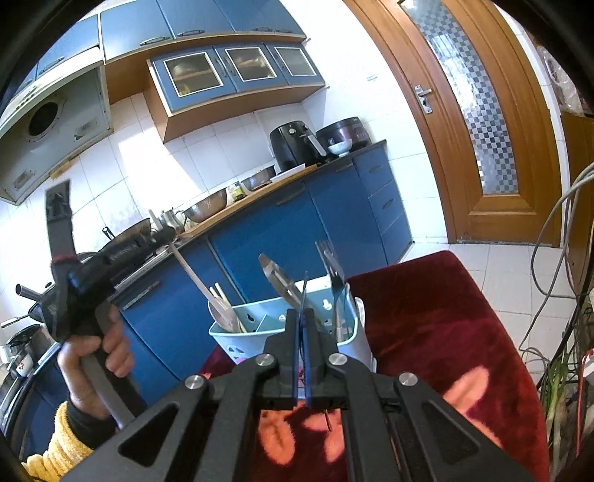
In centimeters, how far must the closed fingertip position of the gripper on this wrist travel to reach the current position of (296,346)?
3.6

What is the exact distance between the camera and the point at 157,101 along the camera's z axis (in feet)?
2.451

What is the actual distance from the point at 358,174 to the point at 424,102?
2.095 feet

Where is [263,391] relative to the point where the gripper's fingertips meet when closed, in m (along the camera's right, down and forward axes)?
(-0.013, 0.011, -0.060)

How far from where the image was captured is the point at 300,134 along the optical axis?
44.18 inches

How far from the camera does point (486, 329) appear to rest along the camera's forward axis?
22.8 cm

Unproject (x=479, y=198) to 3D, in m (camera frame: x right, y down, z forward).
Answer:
(1.104, -0.362, 1.025)

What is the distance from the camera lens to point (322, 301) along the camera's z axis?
0.902ft

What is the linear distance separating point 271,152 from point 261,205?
780 millimetres

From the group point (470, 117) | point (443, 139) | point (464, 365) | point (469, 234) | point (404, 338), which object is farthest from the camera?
point (469, 234)

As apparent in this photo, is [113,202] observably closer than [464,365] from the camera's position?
No

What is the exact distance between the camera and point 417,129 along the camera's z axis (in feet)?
3.568

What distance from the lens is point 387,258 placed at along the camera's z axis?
1360 mm

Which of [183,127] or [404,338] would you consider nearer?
[404,338]

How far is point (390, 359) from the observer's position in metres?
0.284

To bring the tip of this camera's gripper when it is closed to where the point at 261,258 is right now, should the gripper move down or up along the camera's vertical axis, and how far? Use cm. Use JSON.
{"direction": "up", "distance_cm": 3.5}

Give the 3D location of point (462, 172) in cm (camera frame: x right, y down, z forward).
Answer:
(98.0, -50.8, 103.1)

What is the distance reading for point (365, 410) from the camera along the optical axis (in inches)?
2.09

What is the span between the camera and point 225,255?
75.1cm

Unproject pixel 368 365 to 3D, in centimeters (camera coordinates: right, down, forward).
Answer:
(9.0, 13.8, 25.8)

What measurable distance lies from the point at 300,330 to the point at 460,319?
299 millimetres

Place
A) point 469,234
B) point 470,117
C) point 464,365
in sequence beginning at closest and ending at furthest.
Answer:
point 464,365, point 470,117, point 469,234

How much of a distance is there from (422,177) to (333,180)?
2.268 ft

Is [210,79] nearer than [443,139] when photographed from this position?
Yes

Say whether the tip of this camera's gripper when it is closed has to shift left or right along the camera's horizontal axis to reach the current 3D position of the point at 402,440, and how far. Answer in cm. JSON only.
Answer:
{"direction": "right", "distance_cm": 3.1}

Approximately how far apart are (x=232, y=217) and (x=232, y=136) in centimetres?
80.7

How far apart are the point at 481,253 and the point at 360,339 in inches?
54.25
